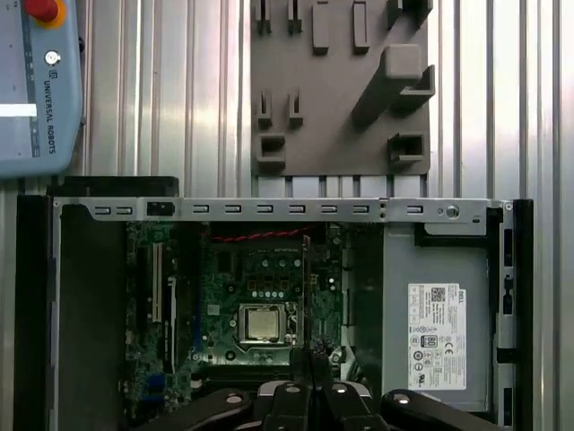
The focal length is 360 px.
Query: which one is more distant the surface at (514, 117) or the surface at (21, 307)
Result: the surface at (514, 117)
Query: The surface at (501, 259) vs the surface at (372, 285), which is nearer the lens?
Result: It looks like the surface at (501, 259) is nearer.
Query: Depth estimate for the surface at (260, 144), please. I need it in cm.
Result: About 37.4 centimetres from the camera.
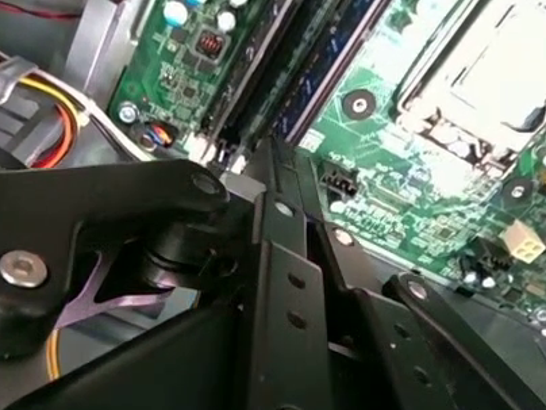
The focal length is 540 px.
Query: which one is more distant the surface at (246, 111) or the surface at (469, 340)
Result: the surface at (246, 111)
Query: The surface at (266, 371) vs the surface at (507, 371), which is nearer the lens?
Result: It looks like the surface at (266, 371) is nearer.
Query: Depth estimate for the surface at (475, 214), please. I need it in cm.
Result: About 22.4 centimetres from the camera.
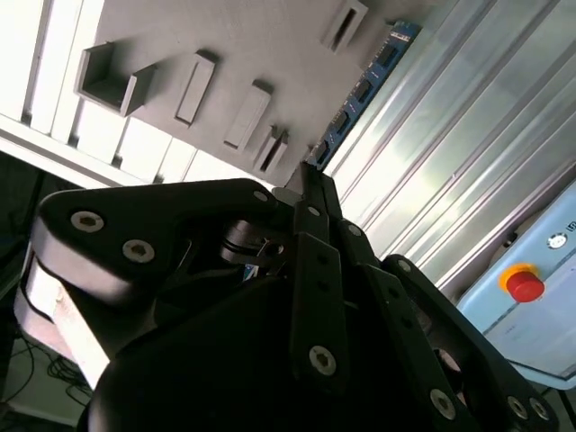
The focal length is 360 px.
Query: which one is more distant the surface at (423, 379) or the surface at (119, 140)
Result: the surface at (119, 140)
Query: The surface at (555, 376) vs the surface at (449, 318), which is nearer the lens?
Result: It looks like the surface at (449, 318) is nearer.
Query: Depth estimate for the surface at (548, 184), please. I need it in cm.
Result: About 33.1 centimetres from the camera.
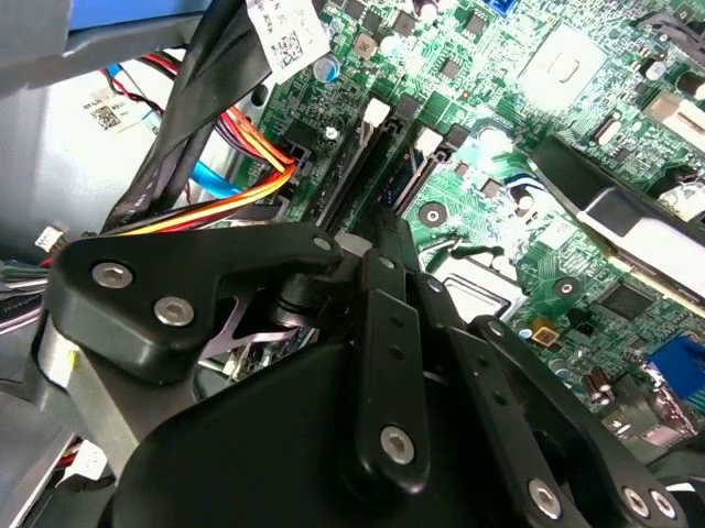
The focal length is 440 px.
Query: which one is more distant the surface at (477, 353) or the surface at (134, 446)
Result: the surface at (477, 353)
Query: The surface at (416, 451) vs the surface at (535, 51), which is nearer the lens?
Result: It looks like the surface at (416, 451) is nearer.
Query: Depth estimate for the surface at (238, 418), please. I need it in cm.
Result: About 6.3 centimetres from the camera.
